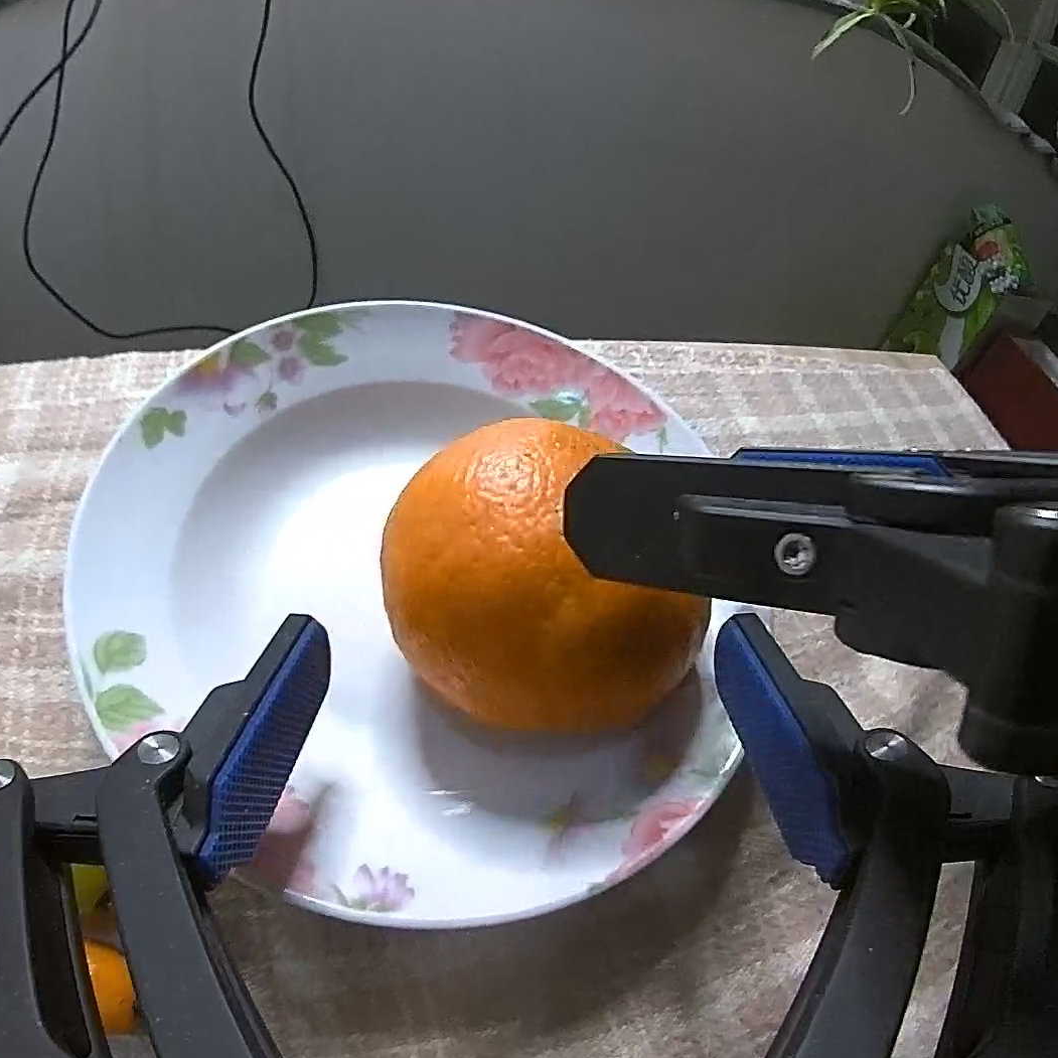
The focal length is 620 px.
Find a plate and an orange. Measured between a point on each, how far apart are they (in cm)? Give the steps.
Plate: at (152, 514), depth ≈ 14.1 cm
Orange: at (523, 583), depth ≈ 10.7 cm
Offset in the image plane ≈ 9.7 cm
Depth offset = 14.1 - 10.7 = 3.4 cm
Total distance = √(offset in the image plane² + depth offset²) = √(9.7² + 3.4²) = 10.3 cm
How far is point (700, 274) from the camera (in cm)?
60.5
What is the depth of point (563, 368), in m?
0.203
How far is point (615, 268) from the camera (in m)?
0.573
